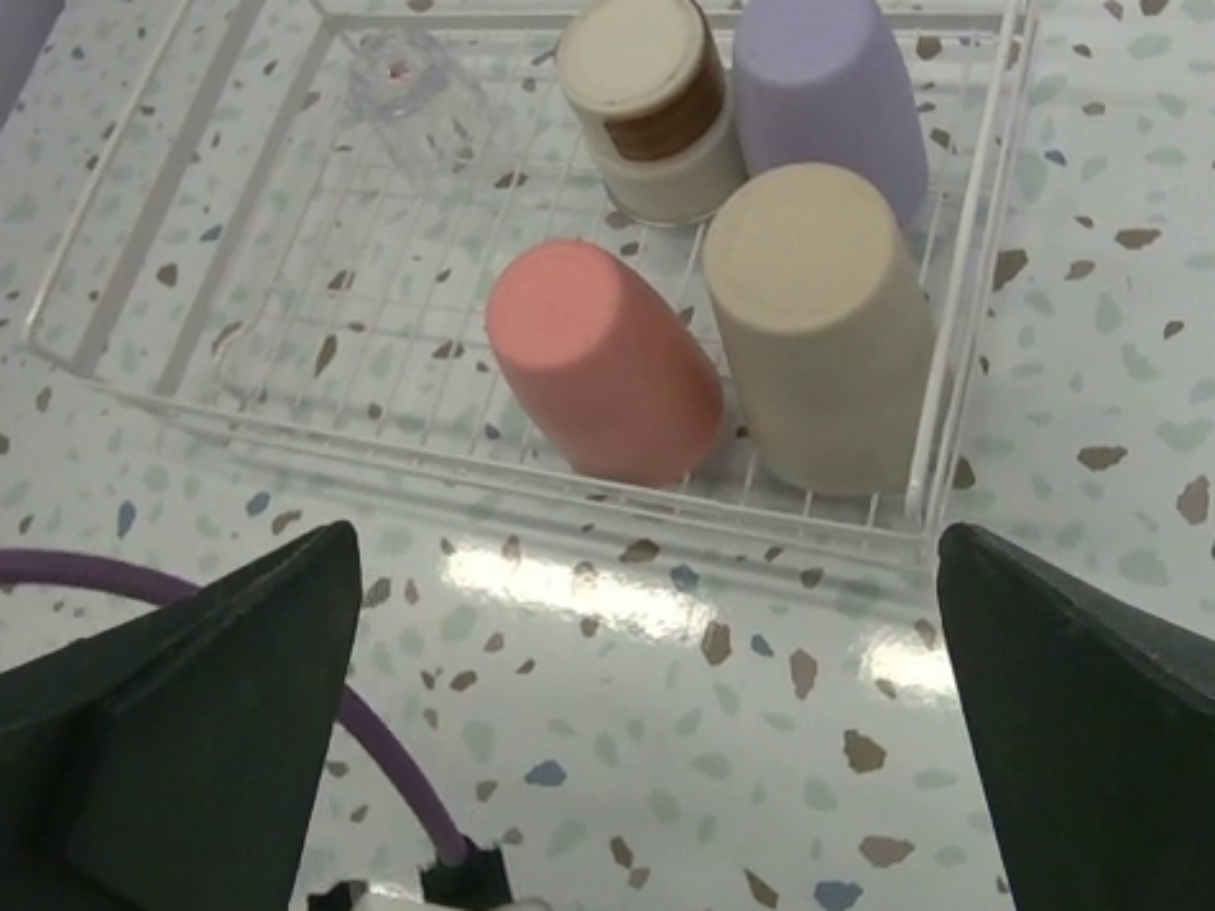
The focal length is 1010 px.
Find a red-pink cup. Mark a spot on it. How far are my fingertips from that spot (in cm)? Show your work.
Where the fingertips would meet: pixel (646, 549), depth ≈ 14.9 cm
Red-pink cup: pixel (603, 363), depth ≈ 35.1 cm
Ahead = object depth - fingertip depth = 35.1 - 14.9 = 20.2 cm
Right of the fingertips ≈ -1.7 cm
Down from the fingertips ≈ -4.1 cm
Total distance = √(ahead² + right² + down²) = √(20.2² + (-1.7)² + (-4.1)²) = 20.7 cm
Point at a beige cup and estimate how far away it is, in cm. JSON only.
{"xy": [807, 266], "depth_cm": 30.4}
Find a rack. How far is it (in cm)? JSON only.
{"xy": [253, 284], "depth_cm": 60.3}
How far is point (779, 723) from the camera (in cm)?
43.0
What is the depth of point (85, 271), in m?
0.65
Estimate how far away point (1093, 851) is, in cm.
9.4
